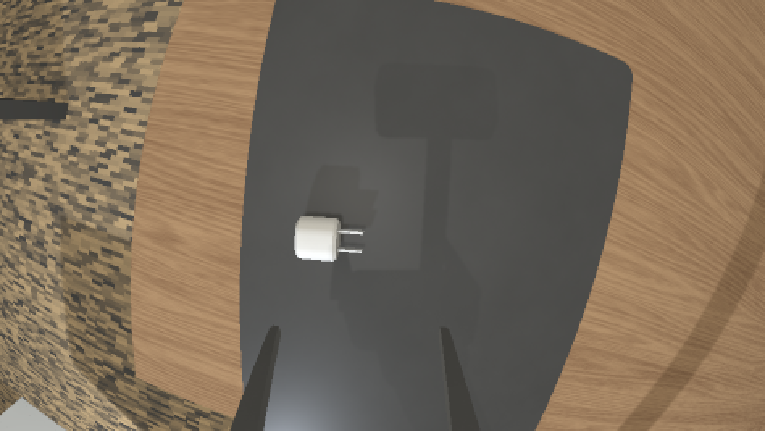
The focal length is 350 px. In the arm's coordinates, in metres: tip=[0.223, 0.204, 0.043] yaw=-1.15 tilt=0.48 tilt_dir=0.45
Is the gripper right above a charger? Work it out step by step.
Charger: pixel (320, 238)
Where the gripper would land: (372, 252)
Offset right in the image ≈ -0.032 m
Offset up in the image ≈ 0.016 m
Image right, in the arm's axes = (cos(yaw), sin(yaw)) = (cos(-1.15), sin(-1.15)) = (0.408, -0.913)
Image up, in the arm's axes = (-sin(yaw), cos(yaw)) = (0.913, 0.408)
Move = offset right × image right + offset up × image up = -0.032 × (0.408, -0.913) + 0.016 × (0.913, 0.408) = (0.002, 0.036) m
Goal = tip + move = (0.223, 0.204) + (0.002, 0.036) = (0.225, 0.240) m
Length of the move = √(0.002² + 0.036²) = 0.036 m
Lined up (within 0.02 m)? 0.036 ≥ 0.02, so no
